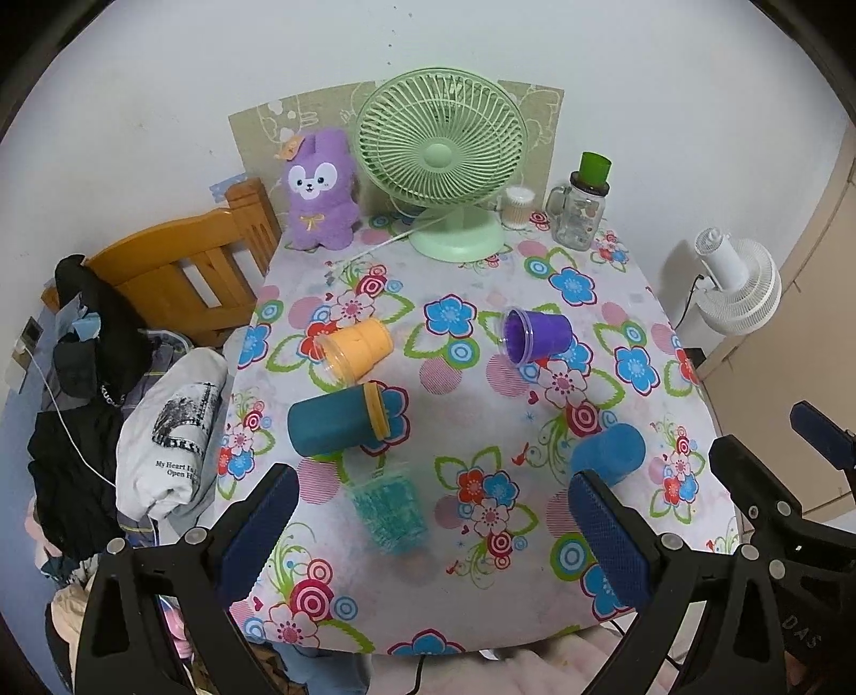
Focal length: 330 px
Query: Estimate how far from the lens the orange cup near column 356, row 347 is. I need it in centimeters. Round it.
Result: 38 centimeters.
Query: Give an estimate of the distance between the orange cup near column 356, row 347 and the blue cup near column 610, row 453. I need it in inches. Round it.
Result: 12 inches.
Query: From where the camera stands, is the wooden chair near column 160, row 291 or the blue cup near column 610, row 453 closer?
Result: The blue cup.
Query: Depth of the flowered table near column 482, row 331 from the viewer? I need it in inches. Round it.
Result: 18 inches.
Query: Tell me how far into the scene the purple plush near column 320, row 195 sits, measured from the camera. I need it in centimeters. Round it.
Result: 47 centimeters.
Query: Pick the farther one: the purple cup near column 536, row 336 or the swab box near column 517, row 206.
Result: The swab box.
